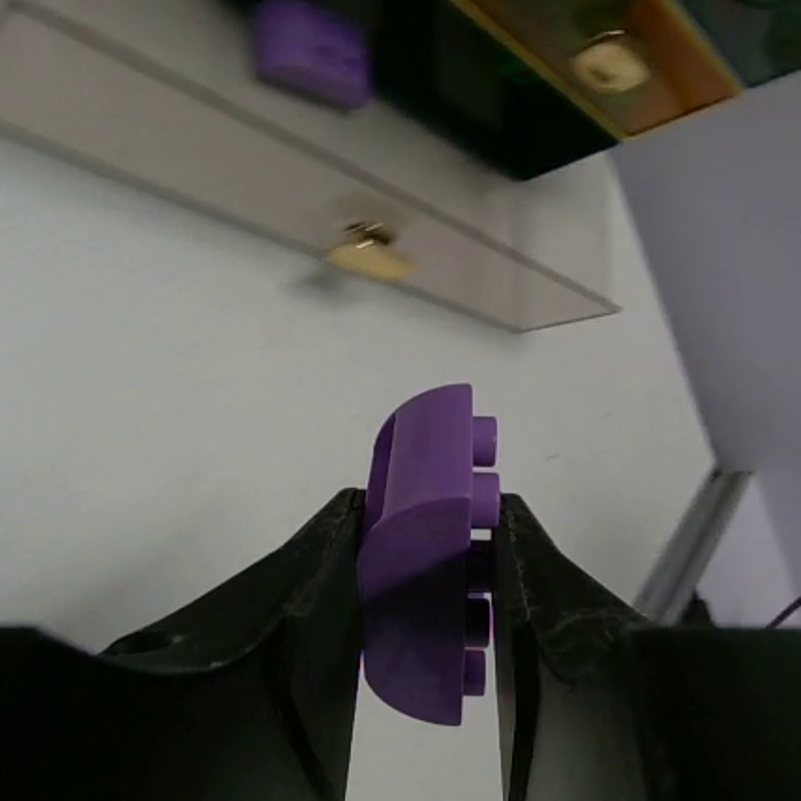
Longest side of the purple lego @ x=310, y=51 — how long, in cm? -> approximately 5.6 centimeters
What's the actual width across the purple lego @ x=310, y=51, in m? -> approximately 0.039 meters
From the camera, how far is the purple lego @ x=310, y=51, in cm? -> approximately 34.4 centimeters
